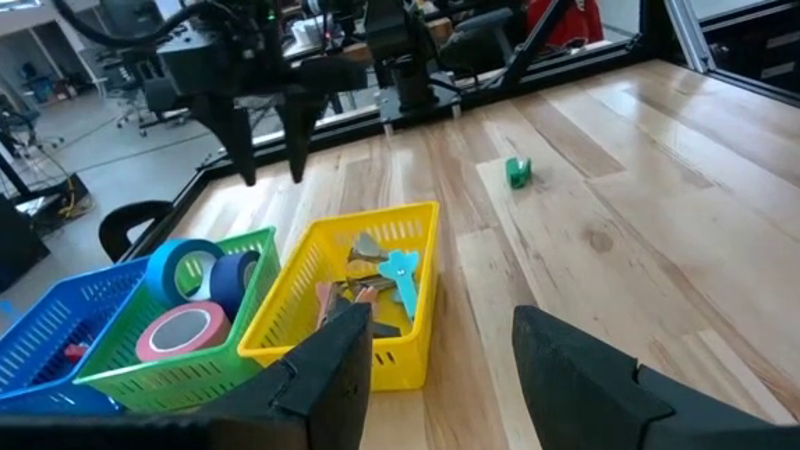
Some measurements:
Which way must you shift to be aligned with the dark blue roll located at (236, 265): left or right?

left

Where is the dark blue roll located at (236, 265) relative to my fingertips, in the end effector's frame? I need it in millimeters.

143 mm to the left, 73 mm down, 232 mm forward

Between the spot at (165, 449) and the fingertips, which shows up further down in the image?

the spot at (165, 449)

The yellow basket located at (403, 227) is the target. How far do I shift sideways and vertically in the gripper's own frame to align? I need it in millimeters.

12 mm to the left, 53 mm down

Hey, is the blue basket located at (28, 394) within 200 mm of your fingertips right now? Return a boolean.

false

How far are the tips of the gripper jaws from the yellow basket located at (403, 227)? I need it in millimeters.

272 mm

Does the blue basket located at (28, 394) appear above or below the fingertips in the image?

below

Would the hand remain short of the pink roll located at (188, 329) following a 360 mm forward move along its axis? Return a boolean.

false

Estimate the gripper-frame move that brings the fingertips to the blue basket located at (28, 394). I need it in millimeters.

259 mm to the left, 132 mm down, 148 mm forward

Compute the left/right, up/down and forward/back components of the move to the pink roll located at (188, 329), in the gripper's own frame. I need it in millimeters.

165 mm to the left, 104 mm down, 186 mm forward

